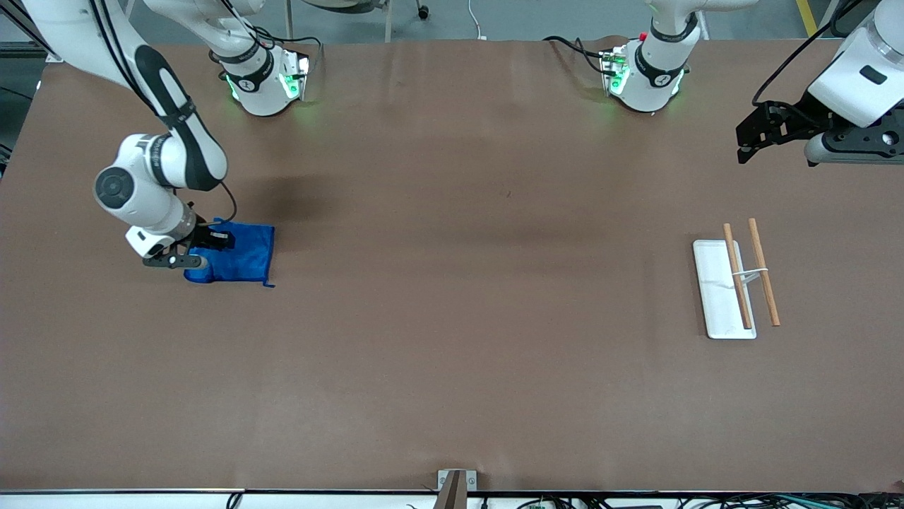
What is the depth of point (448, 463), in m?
0.979
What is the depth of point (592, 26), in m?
2.471
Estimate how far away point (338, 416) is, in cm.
101.8
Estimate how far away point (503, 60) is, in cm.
134.7
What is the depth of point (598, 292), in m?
1.108
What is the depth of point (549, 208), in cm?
118.6
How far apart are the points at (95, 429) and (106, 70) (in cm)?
78.8
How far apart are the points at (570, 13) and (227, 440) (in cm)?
256.8
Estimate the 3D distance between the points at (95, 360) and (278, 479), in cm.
52.8
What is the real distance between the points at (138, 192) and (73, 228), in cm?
59.6
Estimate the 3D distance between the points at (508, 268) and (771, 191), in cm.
71.9
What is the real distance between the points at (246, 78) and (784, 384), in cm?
146.7
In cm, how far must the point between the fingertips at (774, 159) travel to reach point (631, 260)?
51.4
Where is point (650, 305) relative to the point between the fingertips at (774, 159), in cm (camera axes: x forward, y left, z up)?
45.5, -2.6, -25.0
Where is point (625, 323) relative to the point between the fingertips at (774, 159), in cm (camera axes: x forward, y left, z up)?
44.5, 3.8, -29.2
